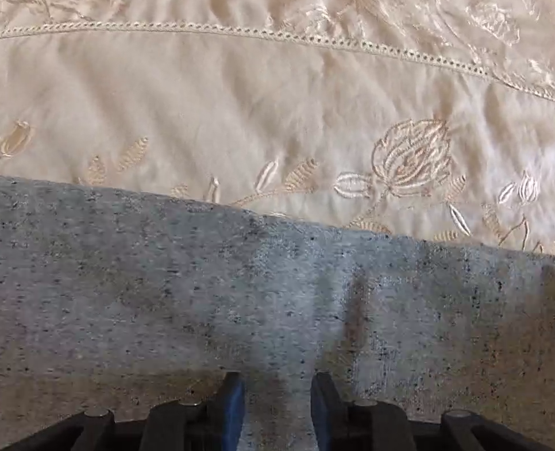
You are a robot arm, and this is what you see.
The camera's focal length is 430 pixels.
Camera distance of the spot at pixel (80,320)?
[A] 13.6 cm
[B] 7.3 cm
[A] 13.6 cm

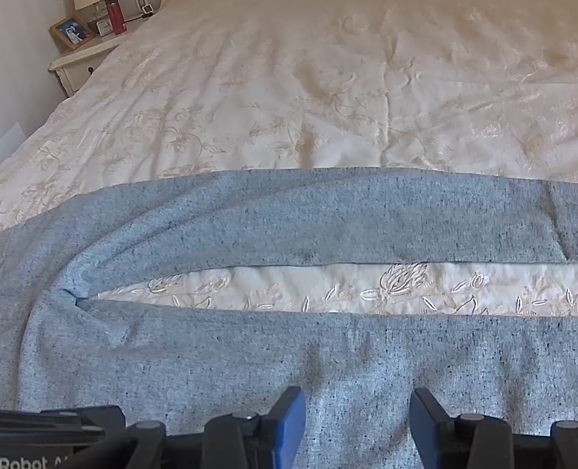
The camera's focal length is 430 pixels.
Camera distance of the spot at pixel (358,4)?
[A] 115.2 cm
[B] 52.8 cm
[A] 115.2 cm

